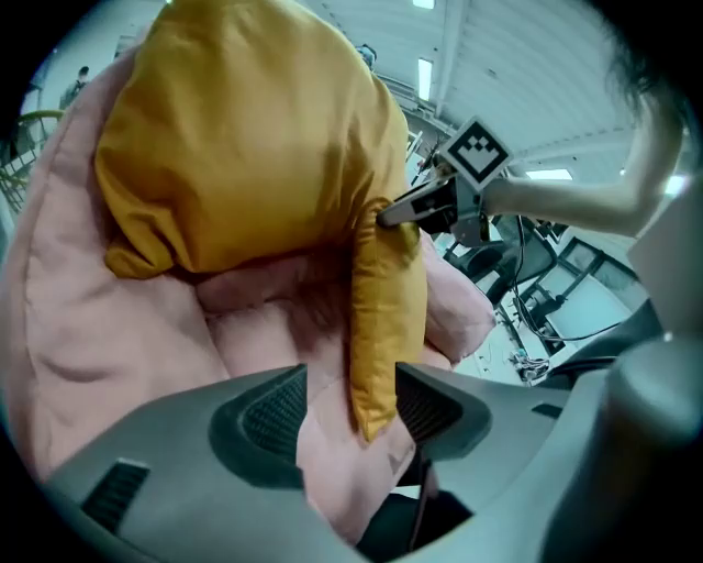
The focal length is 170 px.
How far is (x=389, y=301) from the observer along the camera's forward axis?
21.6 centimetres

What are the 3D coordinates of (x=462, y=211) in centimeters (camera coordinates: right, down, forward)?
(13.6, -8.8, 17.1)

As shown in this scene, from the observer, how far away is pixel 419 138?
2.680m

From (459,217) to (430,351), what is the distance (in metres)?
0.299

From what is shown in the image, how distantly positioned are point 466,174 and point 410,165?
394.3 cm

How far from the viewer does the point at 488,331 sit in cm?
31.7

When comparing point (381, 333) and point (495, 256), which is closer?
point (381, 333)

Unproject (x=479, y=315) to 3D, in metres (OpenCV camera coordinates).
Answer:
(0.287, 0.071, 0.316)

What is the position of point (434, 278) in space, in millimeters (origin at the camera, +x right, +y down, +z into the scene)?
(184, -11, 345)

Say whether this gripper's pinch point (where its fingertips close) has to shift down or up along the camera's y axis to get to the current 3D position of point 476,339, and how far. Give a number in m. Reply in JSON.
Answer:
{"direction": "down", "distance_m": 0.075}

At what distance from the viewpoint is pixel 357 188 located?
0.771 ft

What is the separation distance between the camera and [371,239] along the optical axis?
0.748ft

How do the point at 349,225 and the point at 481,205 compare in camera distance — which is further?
the point at 349,225

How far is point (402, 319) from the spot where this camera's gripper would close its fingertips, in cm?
12.6

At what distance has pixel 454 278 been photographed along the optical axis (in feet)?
1.121

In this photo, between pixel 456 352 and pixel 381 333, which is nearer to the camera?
pixel 381 333

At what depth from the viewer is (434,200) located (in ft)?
0.610

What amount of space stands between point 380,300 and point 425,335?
22.8cm

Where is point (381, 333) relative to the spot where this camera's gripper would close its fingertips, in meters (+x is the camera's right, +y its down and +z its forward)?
(0.031, 0.012, 0.100)

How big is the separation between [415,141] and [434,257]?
3.953 m

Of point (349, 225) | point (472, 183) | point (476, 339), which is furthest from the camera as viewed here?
point (476, 339)

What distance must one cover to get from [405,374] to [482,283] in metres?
1.176

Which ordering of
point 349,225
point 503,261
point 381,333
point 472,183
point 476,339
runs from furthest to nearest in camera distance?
point 503,261 → point 476,339 → point 349,225 → point 381,333 → point 472,183

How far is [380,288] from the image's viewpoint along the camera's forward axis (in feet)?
0.712

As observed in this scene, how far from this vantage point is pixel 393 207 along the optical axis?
21.0 centimetres

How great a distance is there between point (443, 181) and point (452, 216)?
4.5 centimetres
